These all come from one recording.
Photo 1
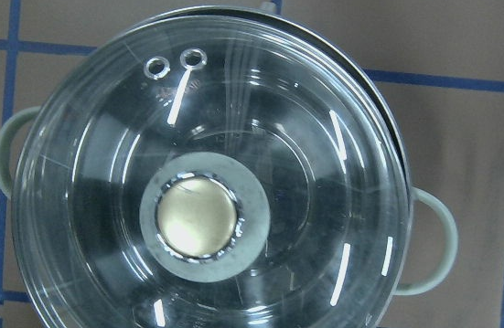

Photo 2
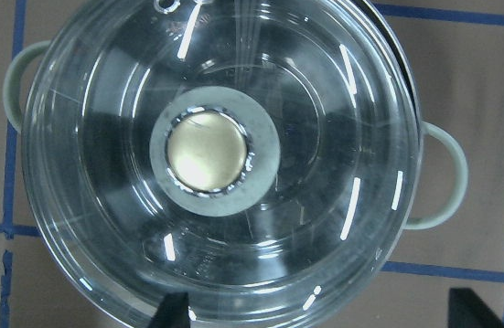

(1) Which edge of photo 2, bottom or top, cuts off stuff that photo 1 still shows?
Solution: Top
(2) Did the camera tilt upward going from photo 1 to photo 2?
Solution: No
